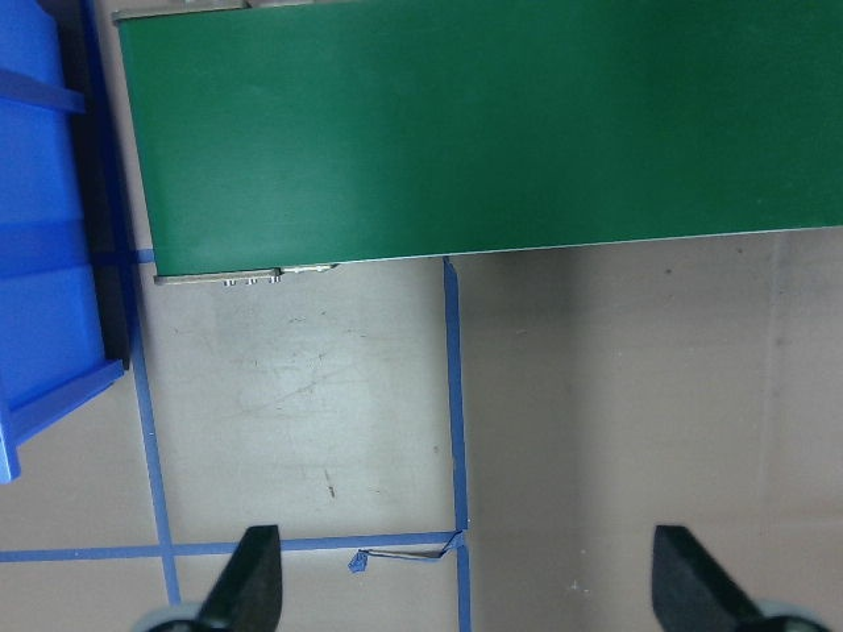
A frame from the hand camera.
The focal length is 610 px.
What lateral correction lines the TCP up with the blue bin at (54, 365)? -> left 25.4 cm
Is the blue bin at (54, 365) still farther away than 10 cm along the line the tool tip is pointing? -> yep
